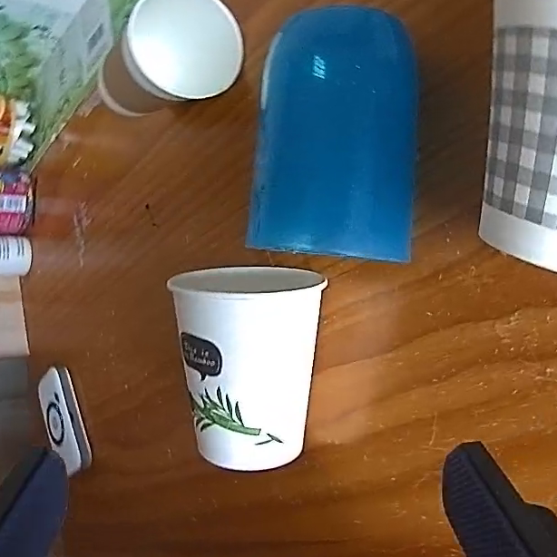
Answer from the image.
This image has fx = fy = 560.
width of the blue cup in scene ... 6.0 cm
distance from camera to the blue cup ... 19.3 cm
